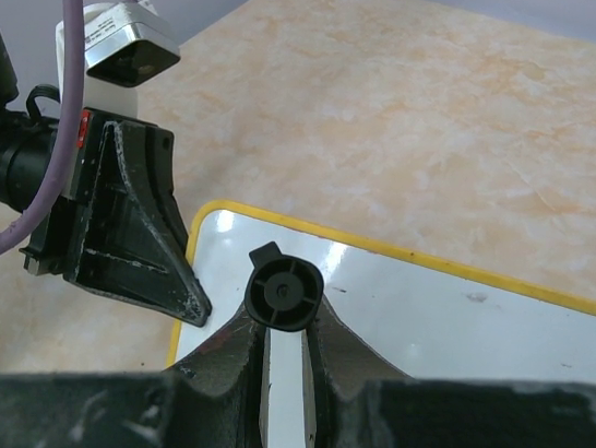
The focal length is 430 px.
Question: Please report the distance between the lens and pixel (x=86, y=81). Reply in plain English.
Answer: Roughly 9.5 in from the viewpoint.

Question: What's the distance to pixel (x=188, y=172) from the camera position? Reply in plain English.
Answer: About 19.3 in from the camera.

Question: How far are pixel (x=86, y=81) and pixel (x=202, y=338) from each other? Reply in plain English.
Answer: It comes to 6.3 in.

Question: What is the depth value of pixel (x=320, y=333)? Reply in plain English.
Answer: Pixel (x=320, y=333) sits about 4.0 in away.

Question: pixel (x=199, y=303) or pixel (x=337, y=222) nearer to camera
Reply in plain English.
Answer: Pixel (x=199, y=303) is nearer.

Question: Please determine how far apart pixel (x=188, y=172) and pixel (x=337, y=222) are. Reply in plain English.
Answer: Around 7.5 in, point to point.

